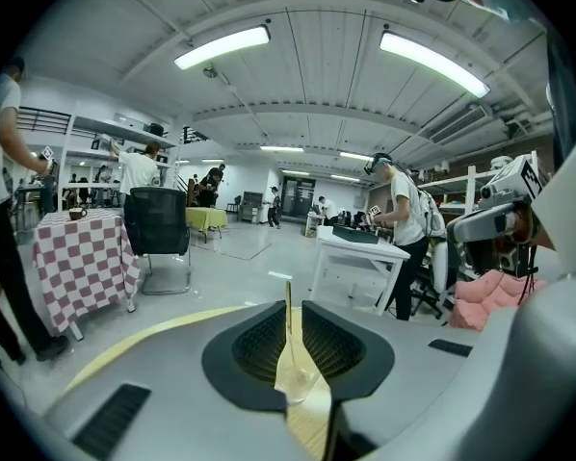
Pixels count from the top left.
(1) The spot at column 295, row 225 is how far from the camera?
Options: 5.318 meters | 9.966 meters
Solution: 5.318 meters
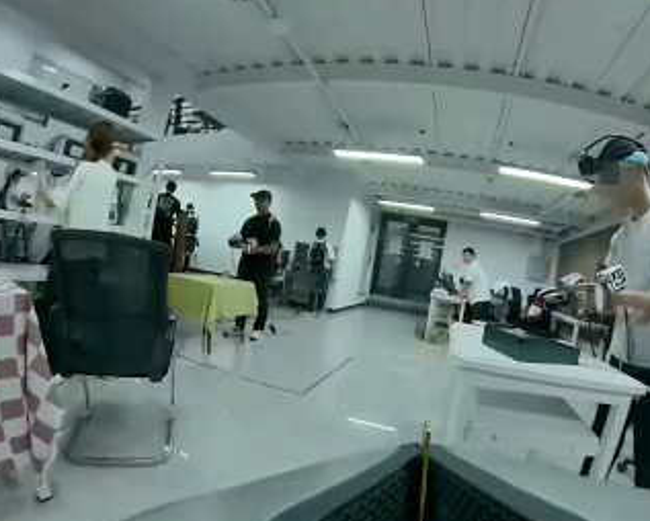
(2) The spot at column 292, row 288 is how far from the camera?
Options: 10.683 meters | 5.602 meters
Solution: 5.602 meters
